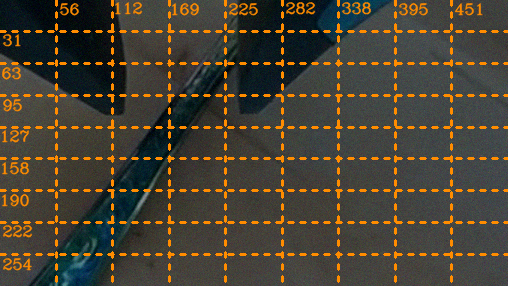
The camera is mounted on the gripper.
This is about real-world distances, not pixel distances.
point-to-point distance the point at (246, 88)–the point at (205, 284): 3.8 centimeters
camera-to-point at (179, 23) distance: 12.0 centimeters
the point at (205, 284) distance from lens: 10.1 centimeters
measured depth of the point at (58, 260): 9.9 centimeters
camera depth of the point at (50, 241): 10.1 centimeters
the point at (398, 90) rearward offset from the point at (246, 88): 2.5 centimeters
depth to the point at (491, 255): 10.6 centimeters
